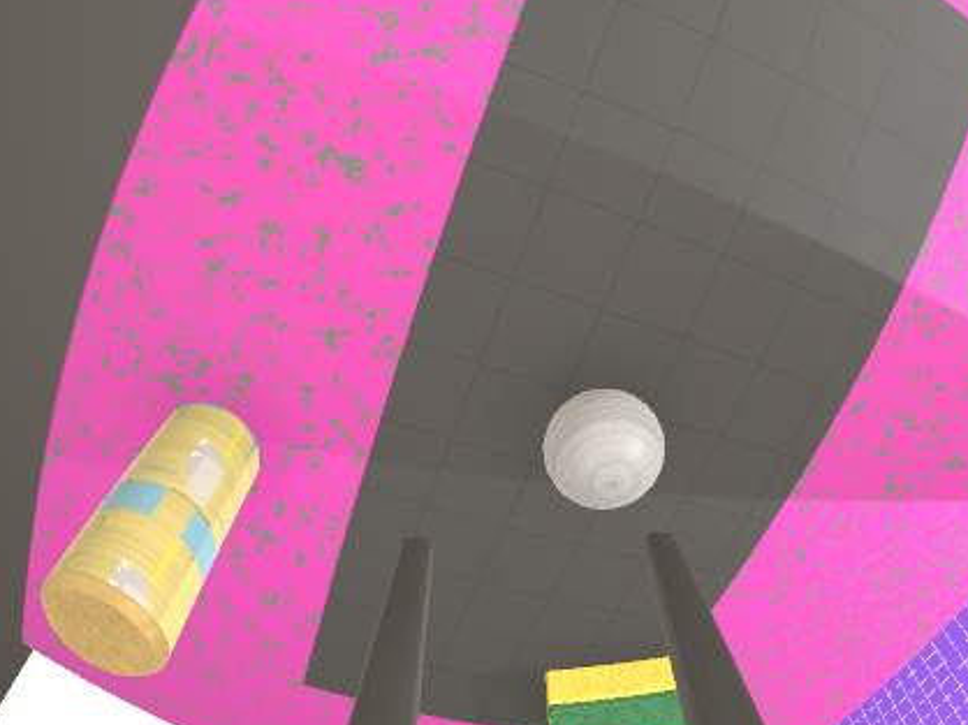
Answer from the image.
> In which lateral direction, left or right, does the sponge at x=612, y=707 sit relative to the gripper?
right
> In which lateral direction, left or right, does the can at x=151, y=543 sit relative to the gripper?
left
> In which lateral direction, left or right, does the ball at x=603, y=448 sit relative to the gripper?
right
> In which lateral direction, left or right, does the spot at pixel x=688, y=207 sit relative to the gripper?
right
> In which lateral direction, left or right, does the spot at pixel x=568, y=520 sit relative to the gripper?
right
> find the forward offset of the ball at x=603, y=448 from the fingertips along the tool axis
approximately 10.2cm
